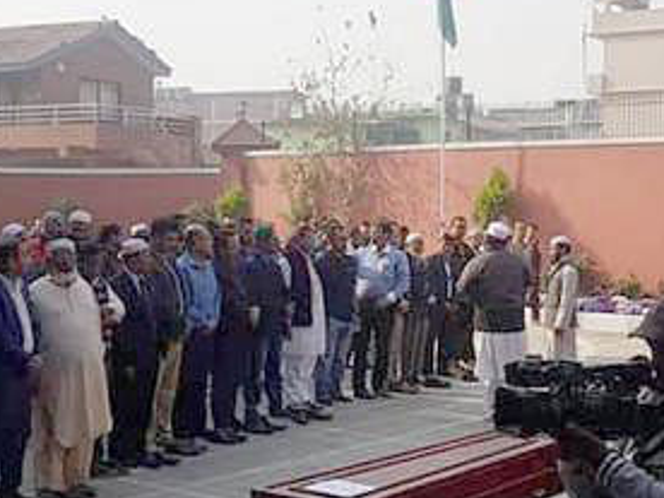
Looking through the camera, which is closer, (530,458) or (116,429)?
(530,458)

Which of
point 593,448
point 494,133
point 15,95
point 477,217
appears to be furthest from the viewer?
point 15,95

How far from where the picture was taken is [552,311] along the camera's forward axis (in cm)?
1274

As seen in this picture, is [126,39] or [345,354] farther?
[126,39]

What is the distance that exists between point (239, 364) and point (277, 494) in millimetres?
4456

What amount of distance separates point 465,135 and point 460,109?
429cm

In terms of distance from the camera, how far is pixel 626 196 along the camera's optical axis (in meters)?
21.0

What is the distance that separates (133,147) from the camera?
119ft

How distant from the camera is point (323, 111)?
97.0 ft

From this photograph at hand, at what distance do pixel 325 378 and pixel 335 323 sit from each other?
600mm

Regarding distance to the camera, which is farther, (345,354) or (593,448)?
(345,354)

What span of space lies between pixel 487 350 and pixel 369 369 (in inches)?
101

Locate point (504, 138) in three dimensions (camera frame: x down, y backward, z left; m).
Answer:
(-2.35, -25.51, -3.65)

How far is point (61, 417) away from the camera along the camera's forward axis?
876 centimetres

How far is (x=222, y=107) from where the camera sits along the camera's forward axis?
6998 cm

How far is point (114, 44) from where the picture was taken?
41782 millimetres

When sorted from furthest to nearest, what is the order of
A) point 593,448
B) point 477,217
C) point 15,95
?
point 15,95 > point 477,217 > point 593,448

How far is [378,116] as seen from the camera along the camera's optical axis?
30.0 metres

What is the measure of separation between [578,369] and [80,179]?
28444 mm

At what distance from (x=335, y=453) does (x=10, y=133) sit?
2871 centimetres

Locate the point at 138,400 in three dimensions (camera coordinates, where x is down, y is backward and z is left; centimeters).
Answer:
(121, -990, 154)

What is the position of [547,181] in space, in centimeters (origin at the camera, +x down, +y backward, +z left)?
(-125, -2213, -397)

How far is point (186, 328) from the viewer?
10308mm
